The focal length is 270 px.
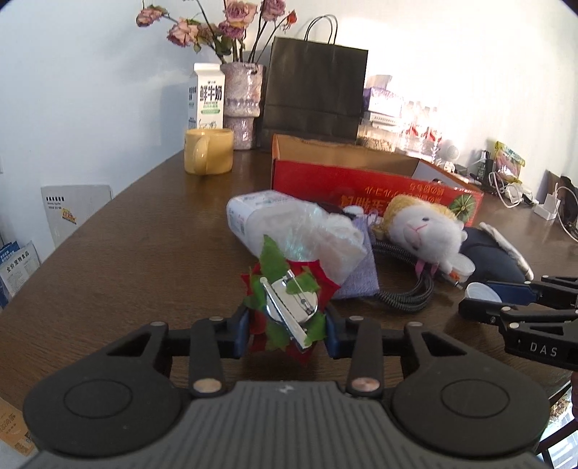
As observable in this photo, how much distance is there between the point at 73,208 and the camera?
0.844m

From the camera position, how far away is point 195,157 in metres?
0.406

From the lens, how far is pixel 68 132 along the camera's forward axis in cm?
70.2

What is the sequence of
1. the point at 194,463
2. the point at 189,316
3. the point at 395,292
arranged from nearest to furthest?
the point at 194,463
the point at 189,316
the point at 395,292

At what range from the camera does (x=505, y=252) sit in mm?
259

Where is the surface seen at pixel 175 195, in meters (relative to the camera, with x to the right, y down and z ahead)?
(-0.167, -0.067, 0.375)

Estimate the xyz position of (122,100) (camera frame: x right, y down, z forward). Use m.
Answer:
(-0.545, -0.464, 0.681)

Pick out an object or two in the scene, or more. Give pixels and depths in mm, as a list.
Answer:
- black paper bag (314, 90): 621 mm
- yellow mug (208, 150): 443 mm
- milk carton (206, 95): 560 mm
- red-and-green flower brooch (289, 307): 125 mm
- brown table (126, 252): 237 mm

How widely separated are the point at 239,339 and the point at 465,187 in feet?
1.467

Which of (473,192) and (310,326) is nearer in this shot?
(310,326)

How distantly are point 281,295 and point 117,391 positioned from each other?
89 millimetres

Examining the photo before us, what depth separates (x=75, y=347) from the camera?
133 millimetres

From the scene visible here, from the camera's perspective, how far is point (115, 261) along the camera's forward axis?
22.1 cm

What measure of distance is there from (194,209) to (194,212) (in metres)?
0.010

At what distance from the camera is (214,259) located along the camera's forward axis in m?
0.244

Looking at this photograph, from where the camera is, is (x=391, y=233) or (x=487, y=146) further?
(x=487, y=146)

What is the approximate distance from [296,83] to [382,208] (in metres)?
0.462

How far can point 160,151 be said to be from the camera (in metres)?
0.780
